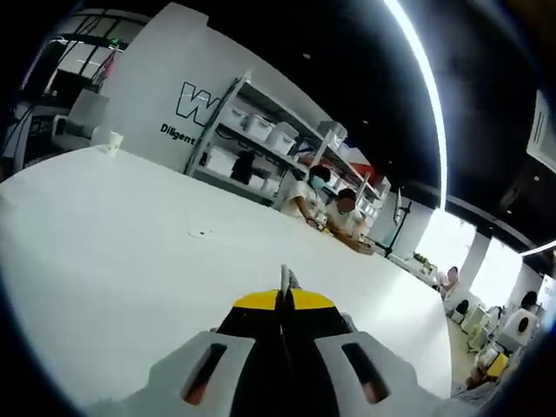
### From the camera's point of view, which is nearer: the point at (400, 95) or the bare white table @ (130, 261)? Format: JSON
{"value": "bare white table @ (130, 261)"}

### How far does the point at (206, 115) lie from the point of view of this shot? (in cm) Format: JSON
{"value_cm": 211.3}

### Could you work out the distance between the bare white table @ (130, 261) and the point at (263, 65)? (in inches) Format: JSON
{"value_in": 119.5}

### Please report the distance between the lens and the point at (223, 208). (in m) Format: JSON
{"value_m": 0.629}

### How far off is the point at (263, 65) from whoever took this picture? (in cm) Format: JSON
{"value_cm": 219.8}

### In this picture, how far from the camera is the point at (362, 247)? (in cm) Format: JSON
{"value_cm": 120.2}

